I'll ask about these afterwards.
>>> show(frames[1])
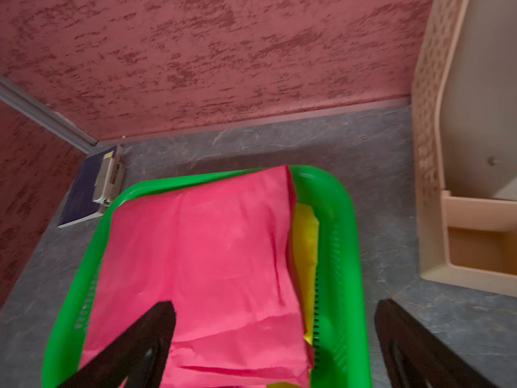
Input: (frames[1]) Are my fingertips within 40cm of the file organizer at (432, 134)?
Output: Yes
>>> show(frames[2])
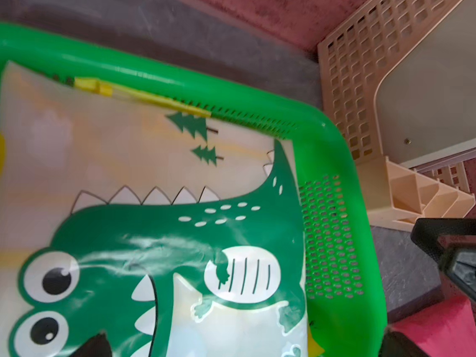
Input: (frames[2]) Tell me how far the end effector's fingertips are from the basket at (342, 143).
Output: Approx. 28.3cm
